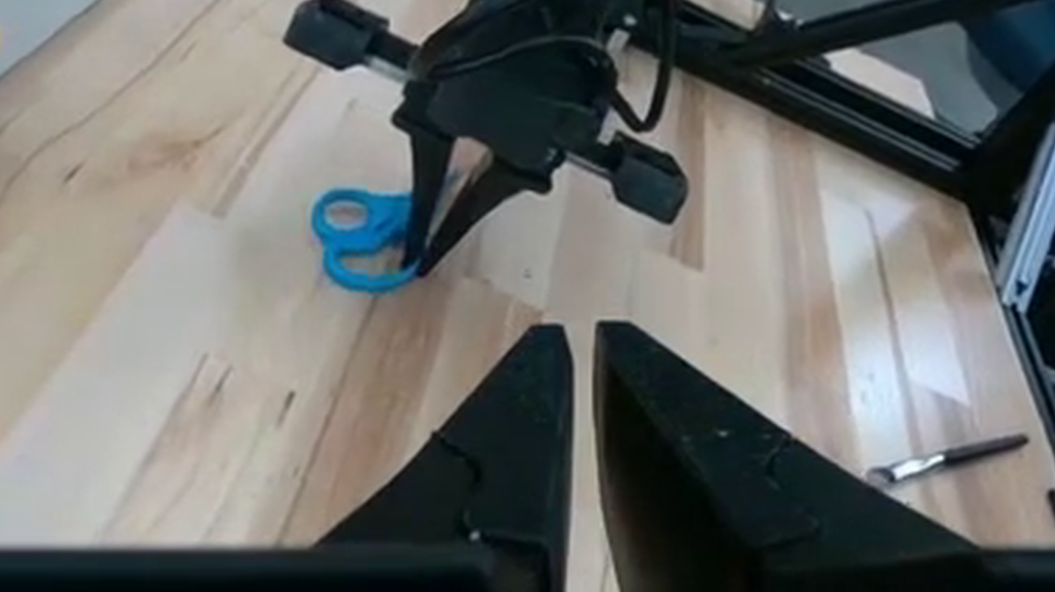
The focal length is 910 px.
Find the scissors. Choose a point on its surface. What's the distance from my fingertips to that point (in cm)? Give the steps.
Where the fingertips would meet: at (592, 369), depth: about 11.0 cm
Scissors: at (354, 239), depth: about 42.3 cm
Ahead = object depth - fingertip depth = 42.3 - 11.0 = 31.3 cm
Right of the fingertips: about -8.1 cm
Down from the fingertips: about -0.5 cm
Distance = sqrt(ahead^2 + right^2 + down^2) = sqrt(31.3^2 + (-8.1)^2 + (-0.5)^2) = 32.3 cm
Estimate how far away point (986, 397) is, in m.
0.539
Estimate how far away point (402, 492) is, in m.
0.065
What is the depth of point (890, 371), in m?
0.520
